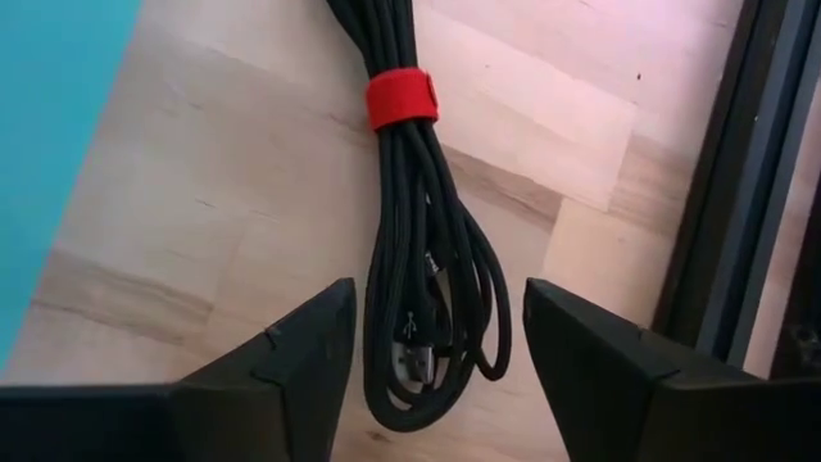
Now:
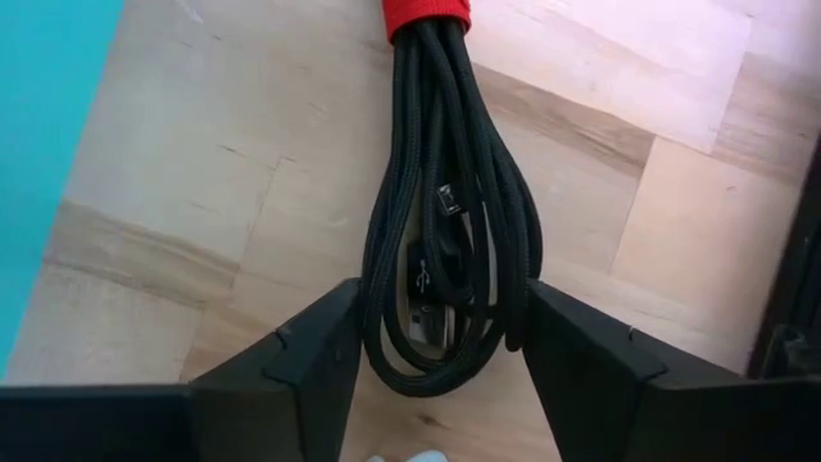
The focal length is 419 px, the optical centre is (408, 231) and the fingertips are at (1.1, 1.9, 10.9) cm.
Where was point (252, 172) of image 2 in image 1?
[225, 223]
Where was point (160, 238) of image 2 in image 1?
[140, 281]
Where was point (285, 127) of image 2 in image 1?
[257, 186]
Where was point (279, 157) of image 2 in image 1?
[250, 211]
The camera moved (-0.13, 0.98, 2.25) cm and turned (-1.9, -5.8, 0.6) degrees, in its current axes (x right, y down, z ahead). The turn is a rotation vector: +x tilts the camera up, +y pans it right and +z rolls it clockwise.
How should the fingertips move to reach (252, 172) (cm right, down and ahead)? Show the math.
Match in image 1: (225, 223)
Lens distortion: small
Without the rotation = (225, 223) rotated by (1.9, 5.8, -0.6) degrees = (273, 211)
Shift in y = 211 - 172 = 39 px
Pixels from centre = 211 - 231 = -20 px
Depth = (focal length * move down - pixels from centre * move ahead) / shift = (419 * 0.98 - (-20) * 2.25) / 39 = (410.62 - (-45)) / 39 = 455.62 / 39 = 11.7 cm
Right of the camera = (x - centre x) * depth / focal length = (252 - 408) * 11.7 / 419 = -4.4 cm
Down from the camera = (y - centre y) * depth / focal length = (172 - 231) * 11.7 / 419 = -1.6 cm
From the fingertips = (right, down, depth) - fingertips = (-4.4, -1.6, 11.7) - (1.1, 1.9, 10.9) = (-5.5, -3.5, 0.8) cm
Between the fingers? no
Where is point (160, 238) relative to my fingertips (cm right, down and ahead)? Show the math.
Match in image 1: (140, 281)
Lens distortion: small
Without the rotation = (140, 281) rotated by (1.9, 5.8, -0.6) degrees = (198, 267)
Shift in x = 198 - 160 = 38 px
Pixels from centre = 198 - 408 = -210 px
Depth = (focal length * move right - pixels from centre * move ahead) / shift = (419 * (-0.13) - (-210) * 2.25) / 38 = (-54.47 - (-472.5)) / 38 = 418.03 / 38 = 11.0 cm
Right of the camera = (x - centre x) * depth / focal length = (160 - 408) * 11.0 / 419 = -6.5 cm
Down from the camera = (y - centre y) * depth / focal length = (238 - 231) * 11.0 / 419 = 0.2 cm
From the fingertips = (right, down, depth) - fingertips = (-6.5, 0.2, 11.0) - (1.1, 1.9, 10.9) = (-7.6, -1.7, 0.1) cm
Between the fingers? no
